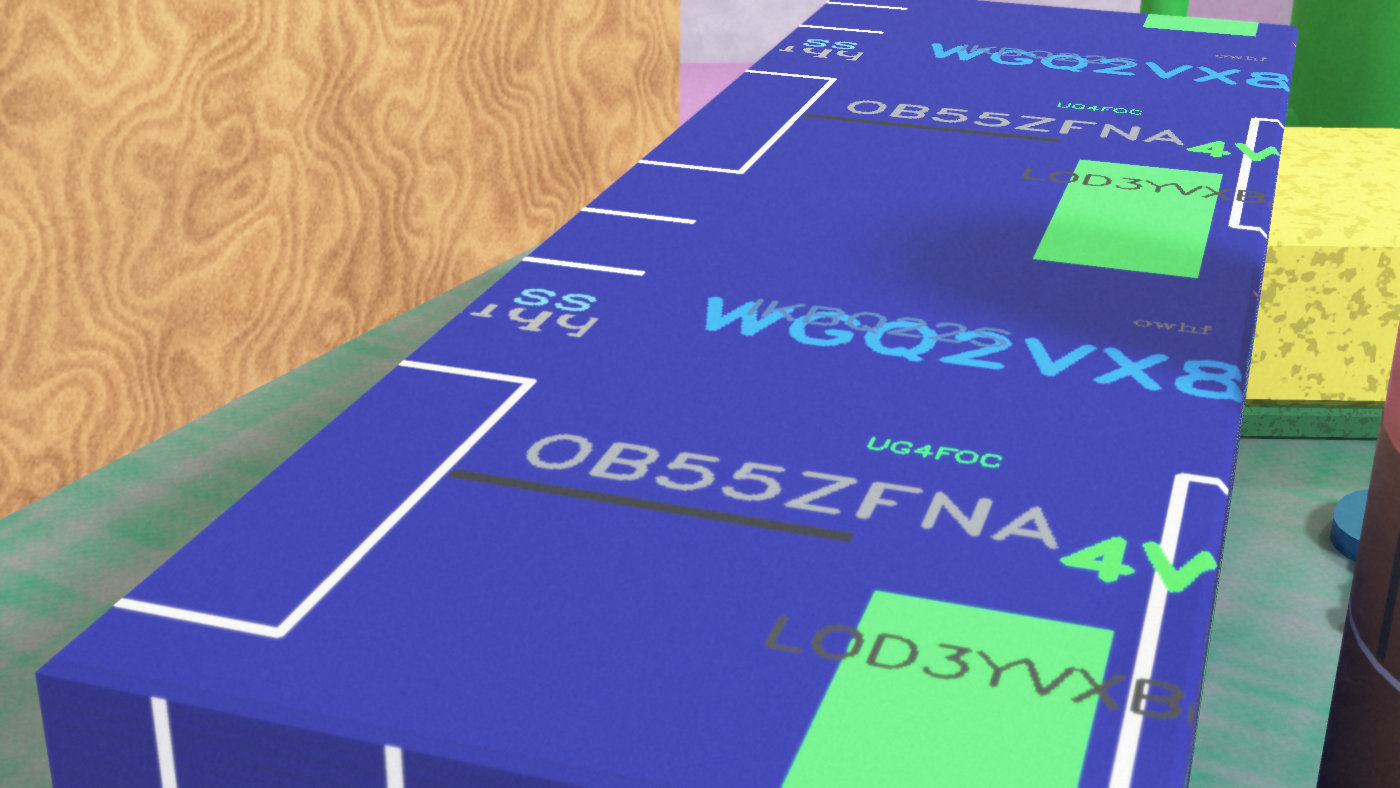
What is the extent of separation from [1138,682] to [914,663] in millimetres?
14

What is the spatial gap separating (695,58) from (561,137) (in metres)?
2.689

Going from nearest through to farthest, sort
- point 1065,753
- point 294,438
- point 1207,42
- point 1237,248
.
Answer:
point 1065,753 → point 1237,248 → point 1207,42 → point 294,438

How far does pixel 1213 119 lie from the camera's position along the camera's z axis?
24.1cm

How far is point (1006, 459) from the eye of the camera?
0.152m

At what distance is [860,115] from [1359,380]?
0.421 ft

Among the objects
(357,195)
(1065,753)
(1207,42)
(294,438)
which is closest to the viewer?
(1065,753)

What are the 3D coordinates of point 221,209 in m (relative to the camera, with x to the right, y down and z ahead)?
(-0.131, -0.051, 0.521)

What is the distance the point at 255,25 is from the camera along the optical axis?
0.517 meters

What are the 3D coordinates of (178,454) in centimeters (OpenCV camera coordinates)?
(-8.8, 1.0, 31.9)

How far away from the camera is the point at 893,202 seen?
0.688 feet

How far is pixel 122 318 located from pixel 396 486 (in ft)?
1.231

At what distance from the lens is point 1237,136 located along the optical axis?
0.234 m

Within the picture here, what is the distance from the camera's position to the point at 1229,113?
9.60 inches

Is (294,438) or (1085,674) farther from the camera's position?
(294,438)

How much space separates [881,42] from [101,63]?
0.871 ft

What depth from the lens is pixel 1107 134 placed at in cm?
23.5

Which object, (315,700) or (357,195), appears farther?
(357,195)

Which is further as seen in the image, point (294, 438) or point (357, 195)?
point (357, 195)

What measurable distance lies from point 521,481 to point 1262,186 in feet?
0.356

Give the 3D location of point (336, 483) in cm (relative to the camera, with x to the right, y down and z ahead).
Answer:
(-2.8, 0.7, 14.7)

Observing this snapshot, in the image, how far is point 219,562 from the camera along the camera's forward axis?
0.135m

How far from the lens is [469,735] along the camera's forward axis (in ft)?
0.381
